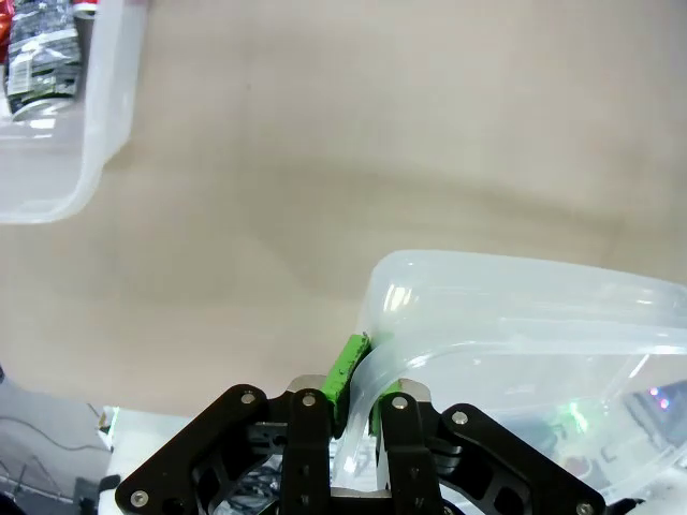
Question: how far away is the spot at (629, 100) from the camera in this shot
Report lengths in inches.
Answer: 10.6

Question: Could you estimate how far the spot at (146, 101) is from the camera? Report lengths in inches.
Answer: 9.5

Question: Taking 9.8 inches as the threshold, is the spot at (74, 327) beyond it from the camera?
Answer: yes

Question: The spot at (265, 162): less than 20 inches from camera?
Answer: yes

Question: Estimate the true distance between the spot at (74, 327) and the spot at (629, 100). Report lengths in inches.
Answer: 22.7

Question: What's the depth of the spot at (101, 398) in this frame? Report lengths in inches.
Answer: 14.4

Question: In this picture, how far from the camera is the spot at (146, 440)? Report lengths in inches.
Answer: 17.9

Question: I'm wondering how far the spot at (101, 398) is from the spot at (146, 101). Report lengths in inches.
Answer: 12.9

